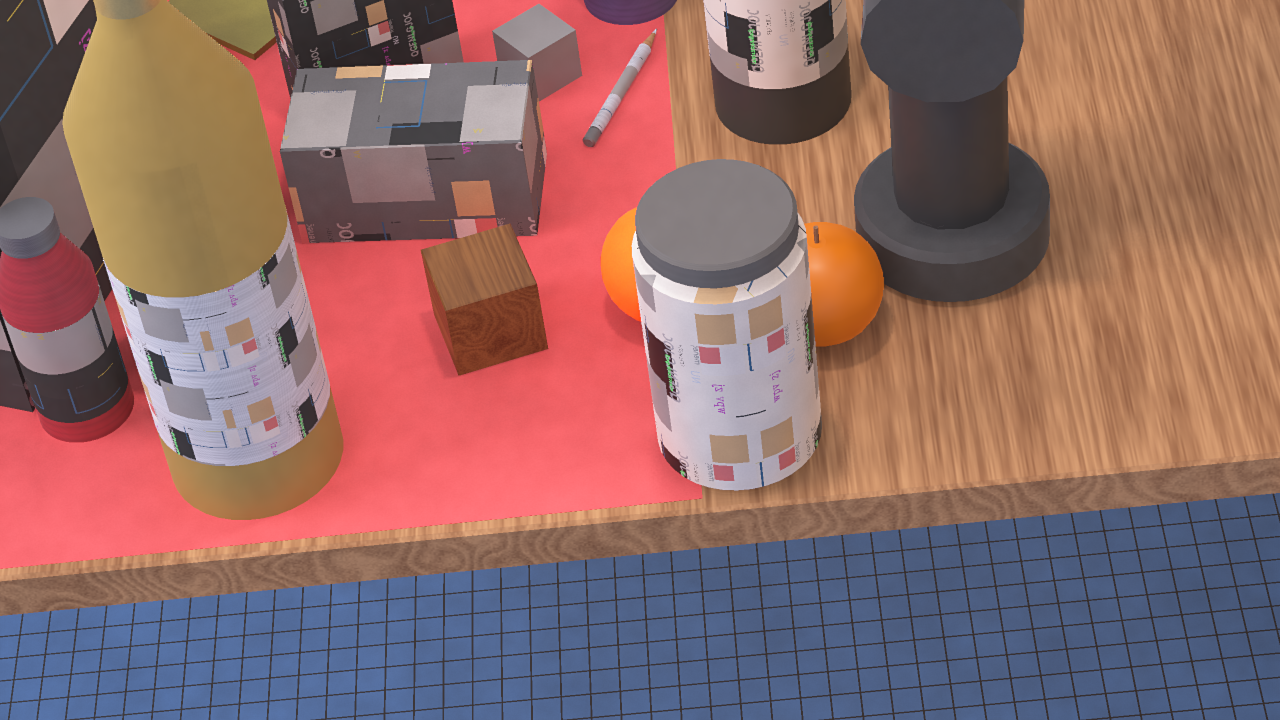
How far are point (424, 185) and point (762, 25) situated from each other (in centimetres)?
19.7

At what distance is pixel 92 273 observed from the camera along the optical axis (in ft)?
4.868

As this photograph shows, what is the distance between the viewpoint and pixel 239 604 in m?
2.297

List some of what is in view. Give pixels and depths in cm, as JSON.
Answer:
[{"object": "box", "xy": [414, 151], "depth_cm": 156.9}, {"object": "bottle", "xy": [60, 326], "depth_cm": 147.7}]

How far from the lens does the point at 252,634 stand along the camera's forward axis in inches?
89.56

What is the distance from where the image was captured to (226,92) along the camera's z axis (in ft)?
4.364

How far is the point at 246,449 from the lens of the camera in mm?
1449

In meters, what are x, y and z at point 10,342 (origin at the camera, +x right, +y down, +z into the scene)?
(-0.318, -0.009, 1.517)

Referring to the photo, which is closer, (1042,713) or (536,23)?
(536,23)

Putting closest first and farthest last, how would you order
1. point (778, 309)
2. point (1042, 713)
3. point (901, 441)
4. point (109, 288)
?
point (778, 309), point (901, 441), point (109, 288), point (1042, 713)

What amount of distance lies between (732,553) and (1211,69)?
746mm

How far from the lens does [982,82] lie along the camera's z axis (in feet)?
4.730

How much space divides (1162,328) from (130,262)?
0.518m

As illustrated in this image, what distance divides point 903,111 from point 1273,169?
0.750ft

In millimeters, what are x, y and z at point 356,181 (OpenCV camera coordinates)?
(-150, -94, 1587)

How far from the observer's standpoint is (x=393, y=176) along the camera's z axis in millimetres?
1583

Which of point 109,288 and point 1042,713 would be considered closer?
point 109,288

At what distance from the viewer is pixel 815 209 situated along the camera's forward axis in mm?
1602
